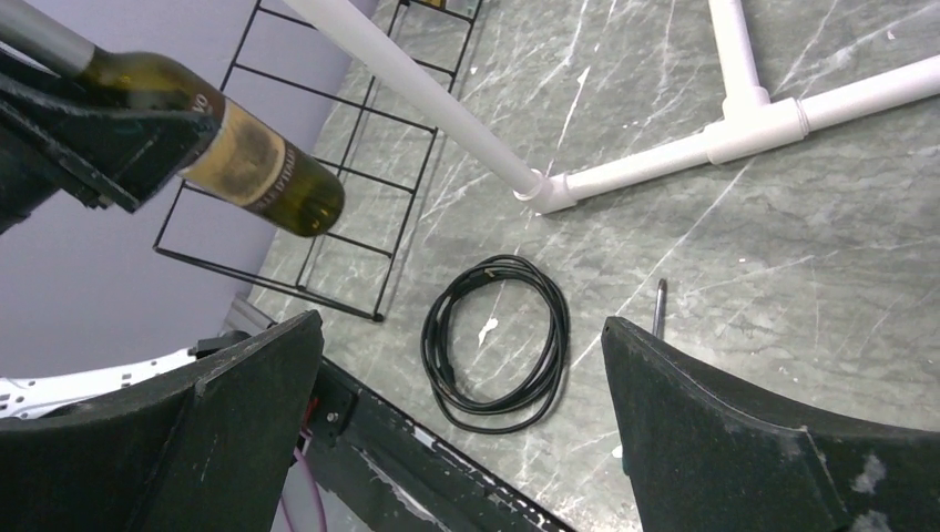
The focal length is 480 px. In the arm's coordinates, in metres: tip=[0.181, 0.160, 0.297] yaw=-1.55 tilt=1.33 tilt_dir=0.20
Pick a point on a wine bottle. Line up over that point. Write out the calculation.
Wine bottle: pixel (261, 171)
Where the gripper would land: (702, 407)
Offset right in the image ≈ -0.257 m
Offset up in the image ≈ 0.186 m
Image right, in the arm's axes = (cos(yaw), sin(yaw)) = (cos(-1.55), sin(-1.55)) = (0.021, -1.000)
Image up, in the arm's axes = (-sin(yaw), cos(yaw)) = (1.000, 0.021)
Move = offset right × image right + offset up × image up = -0.257 × (0.021, -1.000) + 0.186 × (1.000, 0.021) = (0.181, 0.261) m
Target = tip + move = (0.181, 0.160) + (0.181, 0.261) = (0.362, 0.421) m
Length of the move = √(0.181² + 0.261²) = 0.318 m
Lined up before moving (within 0.02 m)? 0.318 ≥ 0.02, so no
